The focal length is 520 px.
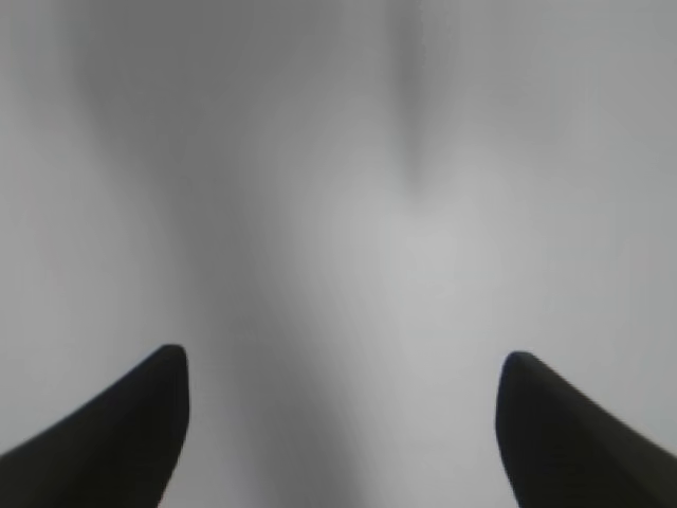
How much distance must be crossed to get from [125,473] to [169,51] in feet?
0.560

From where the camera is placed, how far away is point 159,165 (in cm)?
22.7

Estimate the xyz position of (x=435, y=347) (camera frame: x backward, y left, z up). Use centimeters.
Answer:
(-23.0, -4.1, -4.8)

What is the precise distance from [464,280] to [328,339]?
0.068 m

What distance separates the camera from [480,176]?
204mm

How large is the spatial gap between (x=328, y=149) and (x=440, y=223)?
0.182 ft

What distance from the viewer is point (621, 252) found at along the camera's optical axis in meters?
0.203

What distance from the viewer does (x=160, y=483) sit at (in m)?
0.105

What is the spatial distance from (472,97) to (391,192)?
0.047 metres

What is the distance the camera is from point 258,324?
0.242 m

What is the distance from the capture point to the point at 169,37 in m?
0.209

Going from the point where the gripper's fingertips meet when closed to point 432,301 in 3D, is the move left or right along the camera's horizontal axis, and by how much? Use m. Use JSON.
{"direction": "right", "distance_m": 0.037}

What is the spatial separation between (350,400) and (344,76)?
0.146 metres

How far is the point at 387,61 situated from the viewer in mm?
199

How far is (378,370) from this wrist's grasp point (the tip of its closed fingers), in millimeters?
123

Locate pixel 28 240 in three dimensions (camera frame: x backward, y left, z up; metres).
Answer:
(-0.246, 0.148, -0.001)

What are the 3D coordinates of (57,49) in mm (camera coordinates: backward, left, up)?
(-217, 117, 79)

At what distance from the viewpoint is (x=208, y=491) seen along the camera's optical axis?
0.278 metres

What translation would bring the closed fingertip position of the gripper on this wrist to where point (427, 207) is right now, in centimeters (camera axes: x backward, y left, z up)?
(-9.3, -3.3, 4.5)

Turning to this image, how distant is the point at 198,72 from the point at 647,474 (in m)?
0.199

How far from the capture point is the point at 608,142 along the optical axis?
0.192 meters

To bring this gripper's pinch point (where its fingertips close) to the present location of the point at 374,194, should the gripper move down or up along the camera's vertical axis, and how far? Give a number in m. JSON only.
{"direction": "up", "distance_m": 0.051}
